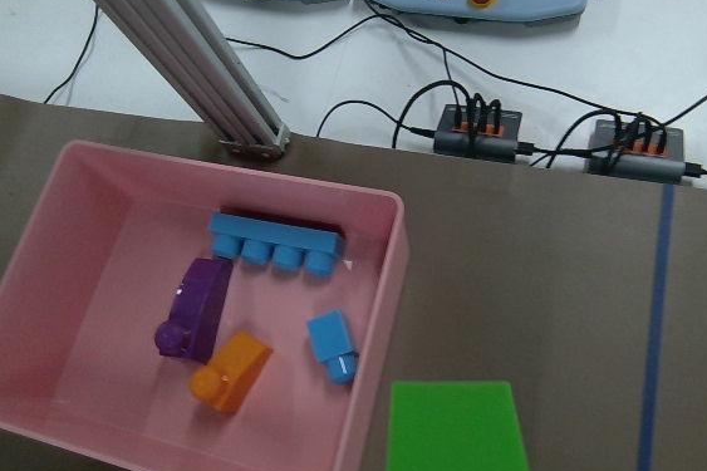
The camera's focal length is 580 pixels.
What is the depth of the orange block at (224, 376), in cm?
47.0
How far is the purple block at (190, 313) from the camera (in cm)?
52.8
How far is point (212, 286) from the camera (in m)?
0.527
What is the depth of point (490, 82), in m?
0.716
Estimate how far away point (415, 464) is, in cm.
13.6
